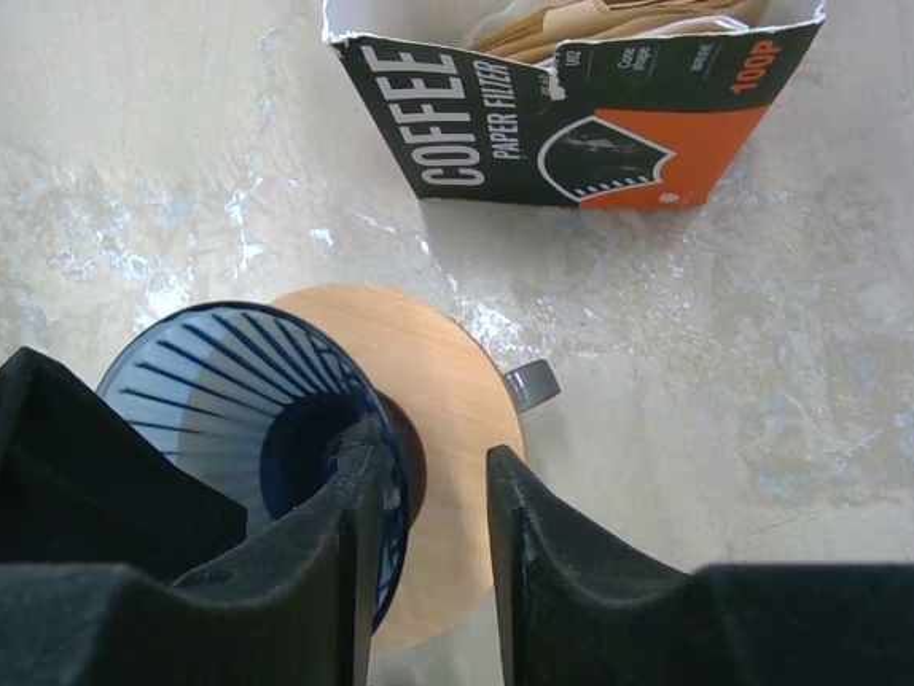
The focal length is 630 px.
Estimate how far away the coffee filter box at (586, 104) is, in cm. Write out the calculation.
True size ≈ 12.9 cm
Endpoints: (367, 104), (769, 104)
Apparent size = 769 - 367 = 402 px
Distance = focal length × true size / apparent size = 630 × 12.9 / 402 = 20.2 cm
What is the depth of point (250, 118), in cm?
31.9
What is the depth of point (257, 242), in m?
0.314
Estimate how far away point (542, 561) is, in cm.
8.0
